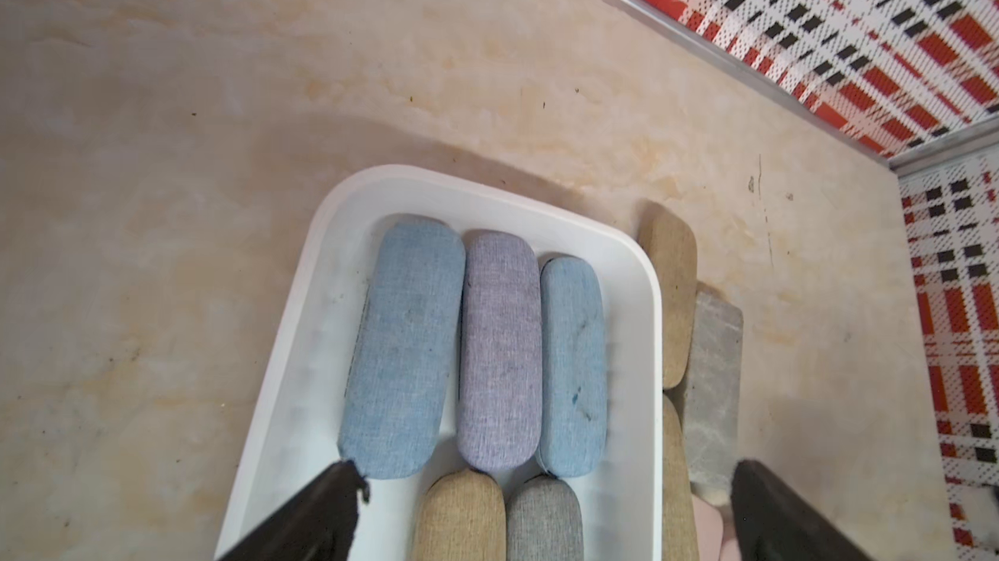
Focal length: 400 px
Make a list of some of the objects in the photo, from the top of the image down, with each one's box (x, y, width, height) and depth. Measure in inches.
blue fabric glasses case: [338, 219, 128, 260], 10.0 in
blue fabric glasses case: [537, 257, 71, 221], 11.7 in

